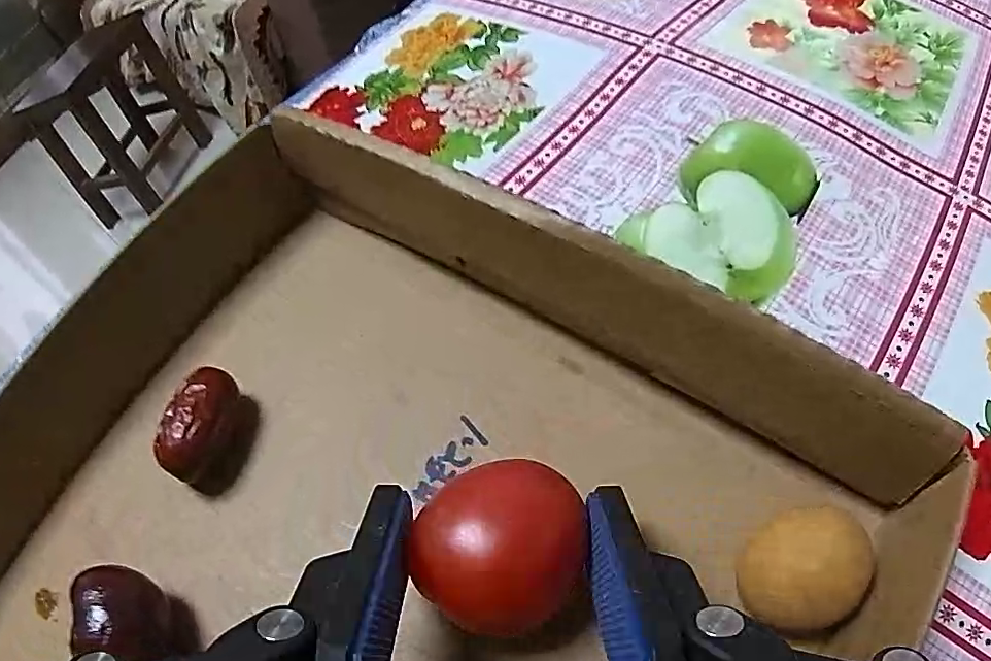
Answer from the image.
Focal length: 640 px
Between the cardboard tray and the red tomato seen at [497, 550], which is further from where the shot was taken?
The cardboard tray.
What depth does the camera see the wooden stool at? (Unit: metres)
1.223 metres.
Wider than 0.059 metres? I mean the red tomato seen at [497, 550]. Answer yes or no.
No.
